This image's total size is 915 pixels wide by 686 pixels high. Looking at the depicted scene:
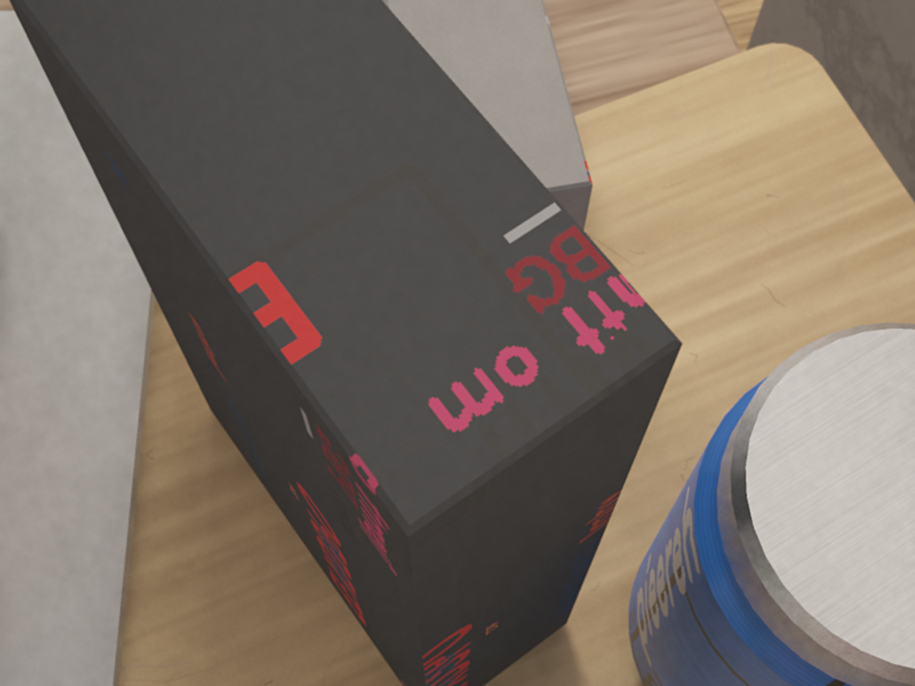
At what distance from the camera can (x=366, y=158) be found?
158 millimetres

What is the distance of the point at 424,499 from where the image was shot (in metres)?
0.140

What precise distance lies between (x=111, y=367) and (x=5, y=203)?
58mm

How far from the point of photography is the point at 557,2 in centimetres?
37.7

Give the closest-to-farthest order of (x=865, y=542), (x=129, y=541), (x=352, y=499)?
(x=352, y=499) → (x=865, y=542) → (x=129, y=541)

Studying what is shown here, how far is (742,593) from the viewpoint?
20.5 centimetres

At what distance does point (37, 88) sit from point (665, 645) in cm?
23.0

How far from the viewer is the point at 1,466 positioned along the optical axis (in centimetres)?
30.9

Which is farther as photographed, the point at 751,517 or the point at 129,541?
the point at 129,541

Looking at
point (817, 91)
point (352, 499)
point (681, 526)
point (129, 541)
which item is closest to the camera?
point (352, 499)

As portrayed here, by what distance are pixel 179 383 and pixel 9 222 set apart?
65 millimetres

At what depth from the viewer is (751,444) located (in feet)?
0.650

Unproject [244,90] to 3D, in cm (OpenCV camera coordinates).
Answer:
(-2.7, -3.2, 16.2)

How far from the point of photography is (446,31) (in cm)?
31.4

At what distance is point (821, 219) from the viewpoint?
0.344 m

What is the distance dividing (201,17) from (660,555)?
0.460 ft

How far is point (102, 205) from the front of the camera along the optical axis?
1.111ft

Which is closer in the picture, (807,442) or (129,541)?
(807,442)

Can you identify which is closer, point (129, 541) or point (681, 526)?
point (681, 526)

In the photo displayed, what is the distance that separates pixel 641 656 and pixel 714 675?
0.162 feet

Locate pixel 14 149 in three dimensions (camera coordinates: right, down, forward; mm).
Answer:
(-121, -53, 346)

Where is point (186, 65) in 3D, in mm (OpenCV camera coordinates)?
(-35, -36, 164)

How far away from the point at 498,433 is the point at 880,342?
3.53 inches
